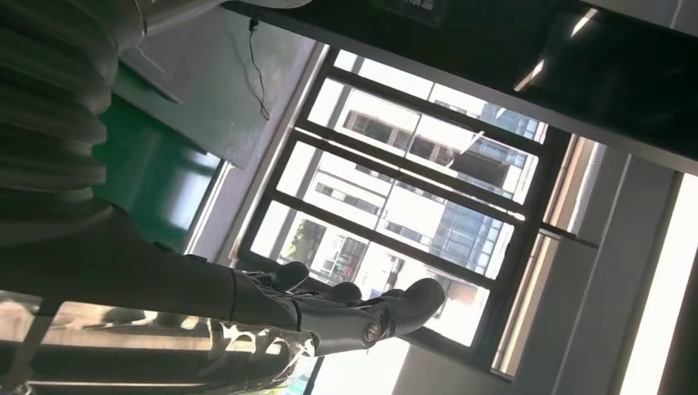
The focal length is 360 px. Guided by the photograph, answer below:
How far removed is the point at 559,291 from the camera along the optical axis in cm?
229.1

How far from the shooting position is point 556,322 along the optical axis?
2.251 metres

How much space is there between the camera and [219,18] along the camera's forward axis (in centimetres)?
48.8

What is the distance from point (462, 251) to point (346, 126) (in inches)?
52.42

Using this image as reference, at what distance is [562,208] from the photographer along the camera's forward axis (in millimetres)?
2479

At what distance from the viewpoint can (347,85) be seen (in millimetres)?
2974

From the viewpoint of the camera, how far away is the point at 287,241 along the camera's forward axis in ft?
9.217

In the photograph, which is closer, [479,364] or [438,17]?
[438,17]

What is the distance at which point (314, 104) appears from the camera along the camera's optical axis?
2.988 metres

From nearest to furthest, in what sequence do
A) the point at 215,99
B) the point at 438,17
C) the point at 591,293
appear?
the point at 438,17 < the point at 215,99 < the point at 591,293

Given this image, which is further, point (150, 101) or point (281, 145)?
point (281, 145)

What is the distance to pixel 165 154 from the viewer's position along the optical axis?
59.1 centimetres

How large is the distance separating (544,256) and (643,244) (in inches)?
21.60

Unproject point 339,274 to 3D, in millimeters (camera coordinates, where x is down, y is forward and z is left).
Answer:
(548, 2701, 61)

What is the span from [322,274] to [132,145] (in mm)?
2311

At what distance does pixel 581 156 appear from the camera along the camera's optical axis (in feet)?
8.255

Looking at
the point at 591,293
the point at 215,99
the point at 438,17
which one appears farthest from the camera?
the point at 591,293

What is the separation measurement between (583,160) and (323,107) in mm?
2004

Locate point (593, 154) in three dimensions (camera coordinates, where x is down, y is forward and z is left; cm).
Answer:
(-33.7, 245.6, -172.3)

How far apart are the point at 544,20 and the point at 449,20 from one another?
108mm

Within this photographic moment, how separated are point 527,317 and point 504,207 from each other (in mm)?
766

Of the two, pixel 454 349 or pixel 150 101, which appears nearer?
pixel 150 101

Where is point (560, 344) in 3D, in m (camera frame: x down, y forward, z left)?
(0.896, 2.215, -1.347)
